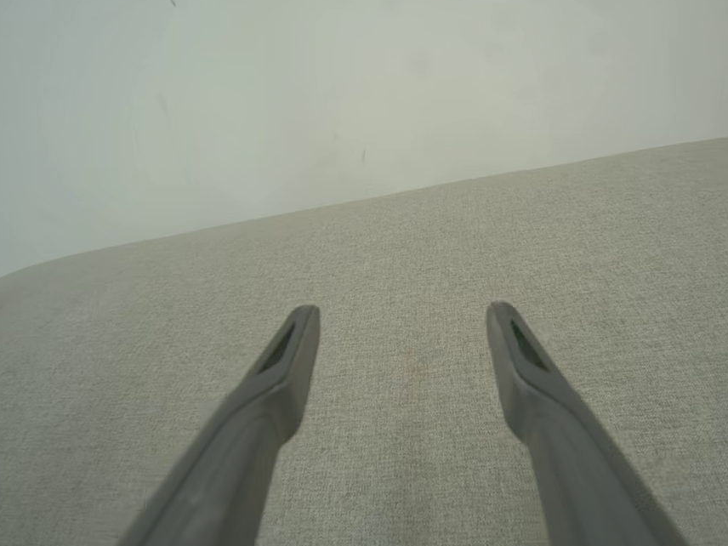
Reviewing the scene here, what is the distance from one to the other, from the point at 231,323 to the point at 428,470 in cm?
18.3

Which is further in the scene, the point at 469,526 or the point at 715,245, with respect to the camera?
the point at 715,245

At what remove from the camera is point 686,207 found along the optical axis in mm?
285

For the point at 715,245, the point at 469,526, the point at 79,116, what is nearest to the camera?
the point at 469,526

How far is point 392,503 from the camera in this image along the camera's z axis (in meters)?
0.180

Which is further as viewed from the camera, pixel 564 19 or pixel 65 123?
pixel 65 123

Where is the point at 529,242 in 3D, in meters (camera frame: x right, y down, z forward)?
(0.121, -0.022, 0.294)

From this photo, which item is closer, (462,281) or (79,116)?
(462,281)

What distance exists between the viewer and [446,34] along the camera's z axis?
0.529 meters

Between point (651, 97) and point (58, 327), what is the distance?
730mm

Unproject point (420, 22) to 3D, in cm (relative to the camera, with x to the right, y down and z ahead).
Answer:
(7.2, -32.3, 52.6)

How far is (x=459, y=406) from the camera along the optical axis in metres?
0.204

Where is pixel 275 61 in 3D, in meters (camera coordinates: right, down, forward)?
(-0.119, -0.288, 0.581)

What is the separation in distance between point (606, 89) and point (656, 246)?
15.11 inches

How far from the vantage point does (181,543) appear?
0.189 ft

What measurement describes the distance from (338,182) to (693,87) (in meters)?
0.524

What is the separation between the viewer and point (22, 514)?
23.7 centimetres

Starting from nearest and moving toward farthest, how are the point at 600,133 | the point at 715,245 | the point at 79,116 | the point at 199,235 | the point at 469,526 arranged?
the point at 469,526, the point at 715,245, the point at 199,235, the point at 600,133, the point at 79,116

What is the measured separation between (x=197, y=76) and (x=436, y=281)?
51.5cm

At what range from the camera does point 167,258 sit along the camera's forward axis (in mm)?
450

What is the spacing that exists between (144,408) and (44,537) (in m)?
0.075

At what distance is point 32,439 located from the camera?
27.6 centimetres

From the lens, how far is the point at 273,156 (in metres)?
0.656
